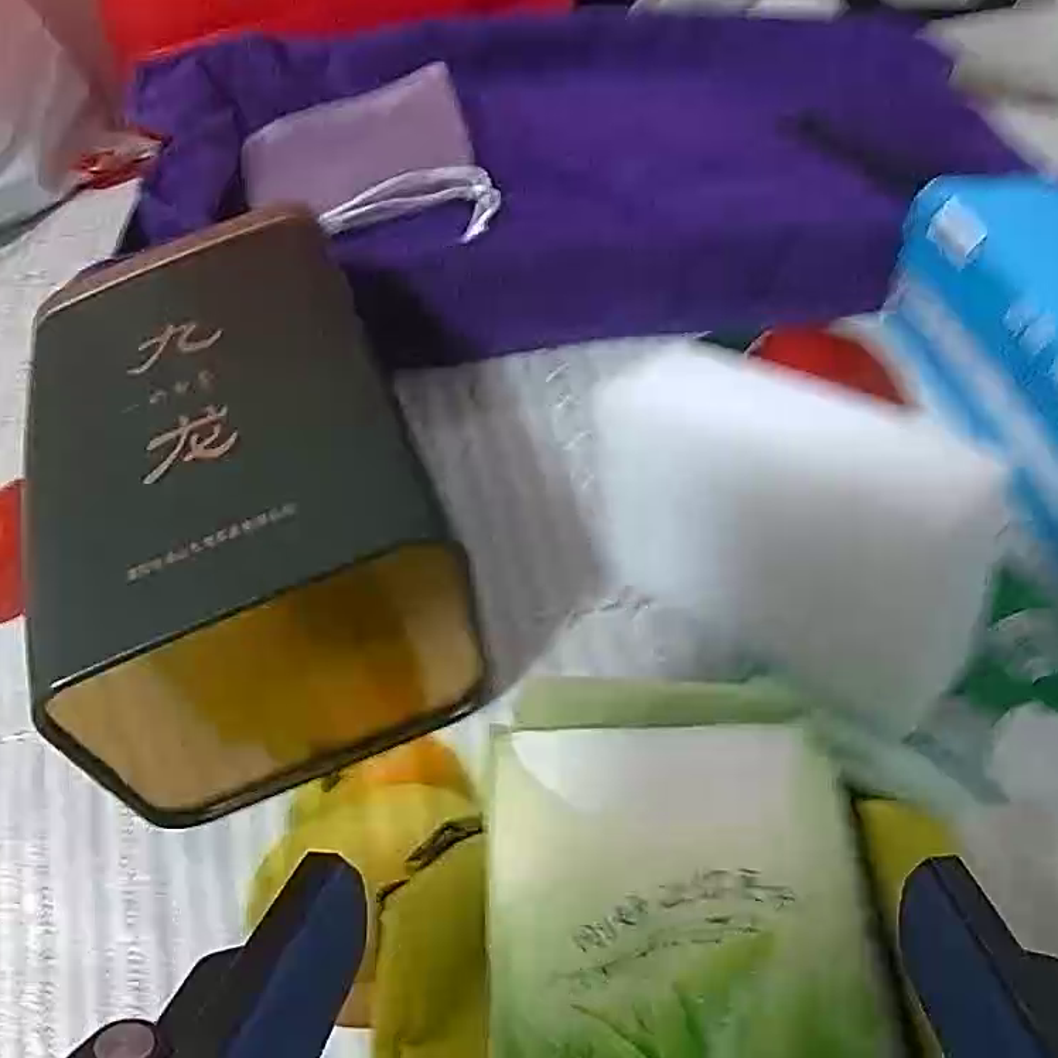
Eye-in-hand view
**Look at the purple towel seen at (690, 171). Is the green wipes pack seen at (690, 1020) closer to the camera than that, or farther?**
closer

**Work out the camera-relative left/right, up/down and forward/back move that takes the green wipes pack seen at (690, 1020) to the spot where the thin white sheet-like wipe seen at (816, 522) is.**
right by 27 millimetres / up by 73 millimetres / forward by 54 millimetres

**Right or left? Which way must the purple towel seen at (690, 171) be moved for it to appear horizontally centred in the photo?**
left

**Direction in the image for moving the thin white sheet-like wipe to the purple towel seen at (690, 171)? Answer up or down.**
up

